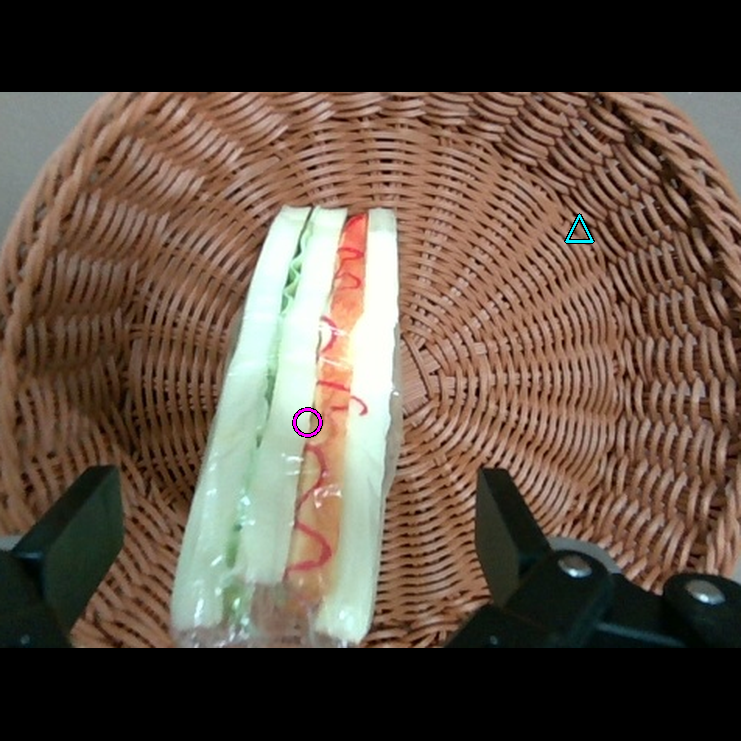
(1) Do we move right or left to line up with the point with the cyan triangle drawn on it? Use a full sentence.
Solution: In this image, the point with the cyan triangle drawn on it sits on the gripper's right.
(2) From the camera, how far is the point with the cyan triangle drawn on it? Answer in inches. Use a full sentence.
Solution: The point with the cyan triangle drawn on it sits 10.3 inches from the camera.
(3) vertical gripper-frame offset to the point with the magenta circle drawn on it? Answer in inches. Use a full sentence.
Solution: Relative to where the jaws point in the wrist view, the point with the magenta circle drawn on it is 0.5 inches up.
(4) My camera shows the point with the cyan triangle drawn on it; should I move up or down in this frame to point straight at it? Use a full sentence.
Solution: Aiming the end effector at the point with the cyan triangle drawn on it requires, in the camera image, a move up.
